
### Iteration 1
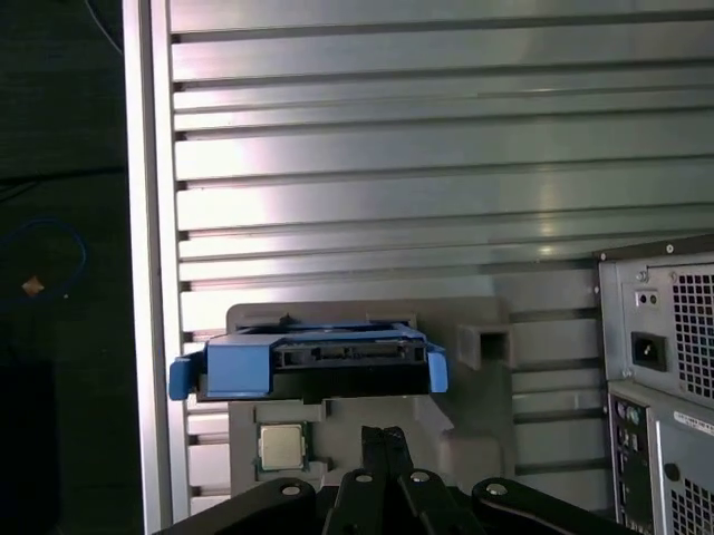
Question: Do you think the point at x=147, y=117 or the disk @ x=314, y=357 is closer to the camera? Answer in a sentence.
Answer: That's the disk @ x=314, y=357.

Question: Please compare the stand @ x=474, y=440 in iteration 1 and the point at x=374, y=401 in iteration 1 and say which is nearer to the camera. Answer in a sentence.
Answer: The stand @ x=474, y=440 in iteration 1 is the nearer one.


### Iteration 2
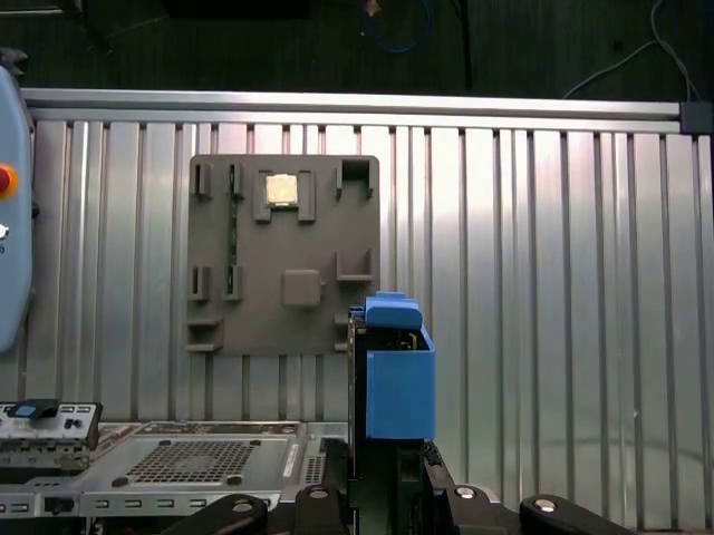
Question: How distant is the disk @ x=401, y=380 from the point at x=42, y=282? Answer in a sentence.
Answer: It's about 49.3 cm.

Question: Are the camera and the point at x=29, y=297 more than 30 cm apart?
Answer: Yes.

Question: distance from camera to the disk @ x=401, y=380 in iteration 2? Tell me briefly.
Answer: 12.7 cm or so.


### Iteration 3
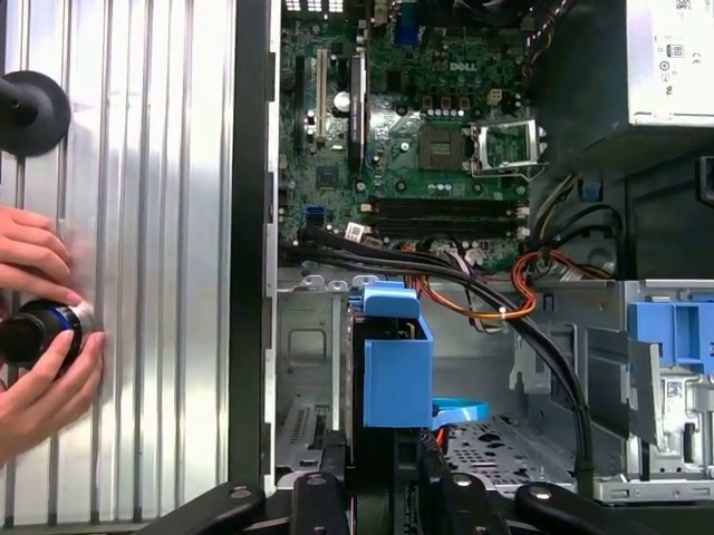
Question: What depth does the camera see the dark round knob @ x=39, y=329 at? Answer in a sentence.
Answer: Its depth is about 37.9 cm.

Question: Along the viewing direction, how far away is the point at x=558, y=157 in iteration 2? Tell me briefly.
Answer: 50.5 cm, roughly.


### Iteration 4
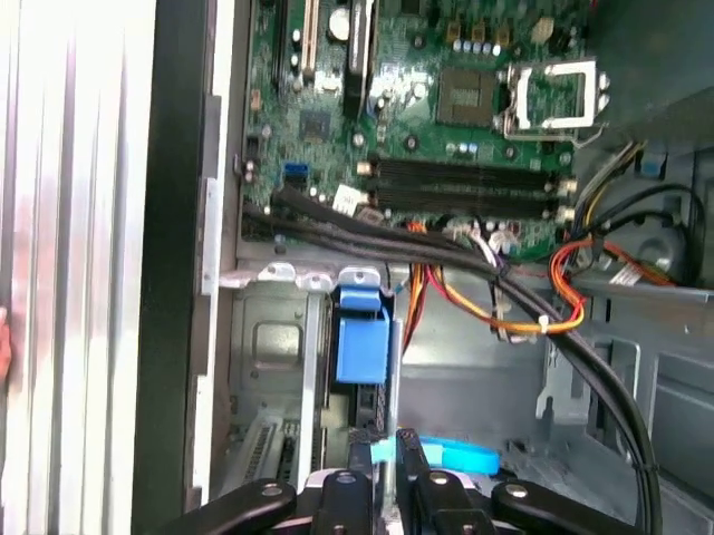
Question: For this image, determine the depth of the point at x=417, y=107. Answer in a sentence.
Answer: Its depth is about 32.3 cm.

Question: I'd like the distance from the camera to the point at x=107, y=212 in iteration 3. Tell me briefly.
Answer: Around 43.0 cm.

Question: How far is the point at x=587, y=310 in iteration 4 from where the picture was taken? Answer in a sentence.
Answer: The depth is 30.7 cm.

